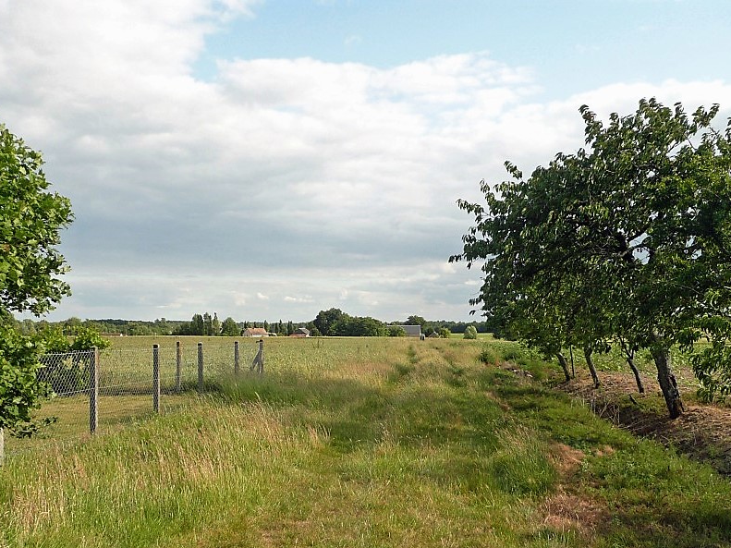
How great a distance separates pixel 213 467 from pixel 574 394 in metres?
14.3

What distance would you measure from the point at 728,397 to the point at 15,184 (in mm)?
15297

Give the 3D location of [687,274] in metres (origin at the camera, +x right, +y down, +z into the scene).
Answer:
(4.67, 0.00, 7.71)

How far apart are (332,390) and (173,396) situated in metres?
4.92

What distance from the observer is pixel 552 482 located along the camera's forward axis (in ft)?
26.1

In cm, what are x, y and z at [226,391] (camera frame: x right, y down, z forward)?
(-390, 331, 1521)

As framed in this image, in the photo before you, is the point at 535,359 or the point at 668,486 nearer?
the point at 668,486

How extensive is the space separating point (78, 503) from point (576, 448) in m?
8.26

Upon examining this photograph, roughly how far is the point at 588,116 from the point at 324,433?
31.6 ft

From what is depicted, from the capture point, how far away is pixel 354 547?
5.84 meters

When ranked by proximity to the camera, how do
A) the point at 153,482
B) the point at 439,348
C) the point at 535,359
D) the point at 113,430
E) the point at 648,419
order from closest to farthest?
the point at 153,482 < the point at 113,430 < the point at 648,419 < the point at 535,359 < the point at 439,348

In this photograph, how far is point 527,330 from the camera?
16.6 meters

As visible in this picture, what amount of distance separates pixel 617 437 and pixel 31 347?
34.3ft

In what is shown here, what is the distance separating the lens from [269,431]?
10018 millimetres

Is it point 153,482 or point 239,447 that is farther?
point 239,447

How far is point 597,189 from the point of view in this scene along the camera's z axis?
12.0 meters

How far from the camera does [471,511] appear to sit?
696cm

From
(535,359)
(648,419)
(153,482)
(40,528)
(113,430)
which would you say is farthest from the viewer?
(535,359)

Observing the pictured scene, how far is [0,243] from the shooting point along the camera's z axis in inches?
223

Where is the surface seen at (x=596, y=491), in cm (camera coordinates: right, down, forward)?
(335, 315, 772)

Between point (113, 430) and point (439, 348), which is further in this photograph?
point (439, 348)

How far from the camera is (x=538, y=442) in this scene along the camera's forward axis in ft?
31.4

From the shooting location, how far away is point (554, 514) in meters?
6.87
